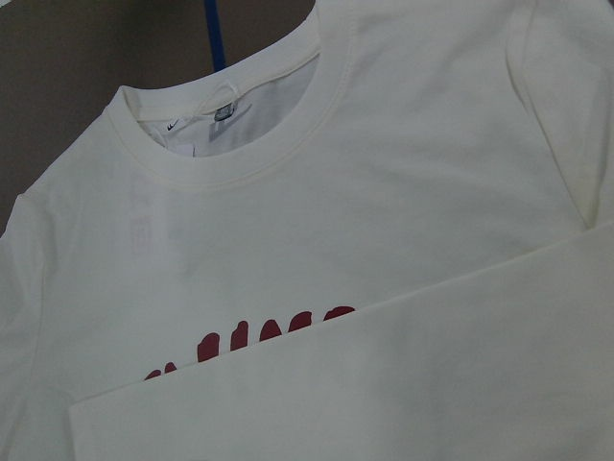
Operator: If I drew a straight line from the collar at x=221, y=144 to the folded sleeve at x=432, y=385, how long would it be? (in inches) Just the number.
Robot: 8.2
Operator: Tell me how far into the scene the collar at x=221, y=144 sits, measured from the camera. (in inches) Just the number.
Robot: 12.4
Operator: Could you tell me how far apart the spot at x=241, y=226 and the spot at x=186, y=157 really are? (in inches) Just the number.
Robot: 2.8
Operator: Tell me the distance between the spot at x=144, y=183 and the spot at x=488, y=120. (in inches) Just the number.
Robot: 9.5
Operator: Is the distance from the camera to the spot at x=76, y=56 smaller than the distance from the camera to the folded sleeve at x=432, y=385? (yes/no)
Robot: No.
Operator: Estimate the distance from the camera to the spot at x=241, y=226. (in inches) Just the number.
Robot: 11.8
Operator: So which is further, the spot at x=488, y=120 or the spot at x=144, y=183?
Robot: spot at x=144, y=183
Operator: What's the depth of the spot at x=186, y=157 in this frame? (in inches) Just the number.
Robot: 12.7
